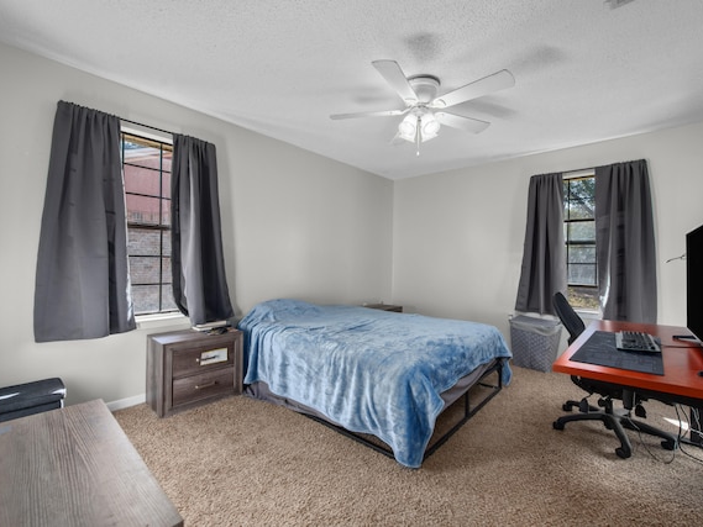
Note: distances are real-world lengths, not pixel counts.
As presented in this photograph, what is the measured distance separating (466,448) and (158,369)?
7.67ft

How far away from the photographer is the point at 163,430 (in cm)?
245

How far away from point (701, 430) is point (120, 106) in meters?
4.79

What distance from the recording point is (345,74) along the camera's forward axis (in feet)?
8.05

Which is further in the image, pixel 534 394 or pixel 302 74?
pixel 534 394

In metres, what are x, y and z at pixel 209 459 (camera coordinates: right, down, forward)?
(-0.87, 1.21, 2.09)

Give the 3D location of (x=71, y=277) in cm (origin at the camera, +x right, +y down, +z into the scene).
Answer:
(-201, 10, 248)

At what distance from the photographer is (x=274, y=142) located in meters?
3.82

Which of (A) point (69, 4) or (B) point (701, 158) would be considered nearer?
(A) point (69, 4)

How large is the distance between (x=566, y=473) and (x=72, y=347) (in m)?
3.44

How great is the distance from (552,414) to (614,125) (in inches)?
109

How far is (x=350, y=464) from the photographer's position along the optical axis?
2.02 metres

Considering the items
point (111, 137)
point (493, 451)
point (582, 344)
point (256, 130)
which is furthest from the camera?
point (256, 130)

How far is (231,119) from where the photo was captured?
3.35 meters

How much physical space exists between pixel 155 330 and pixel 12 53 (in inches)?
84.8

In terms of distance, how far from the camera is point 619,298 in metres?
3.31

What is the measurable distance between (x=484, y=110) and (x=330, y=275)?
262cm

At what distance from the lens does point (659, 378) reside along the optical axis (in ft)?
4.05

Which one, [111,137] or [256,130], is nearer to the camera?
[111,137]

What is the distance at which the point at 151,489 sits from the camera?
0.86 meters

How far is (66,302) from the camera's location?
8.08 feet

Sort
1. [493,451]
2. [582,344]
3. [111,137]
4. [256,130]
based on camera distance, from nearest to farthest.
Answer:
[582,344], [493,451], [111,137], [256,130]

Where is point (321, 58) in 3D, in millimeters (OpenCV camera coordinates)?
(-196, -1391, 2273)
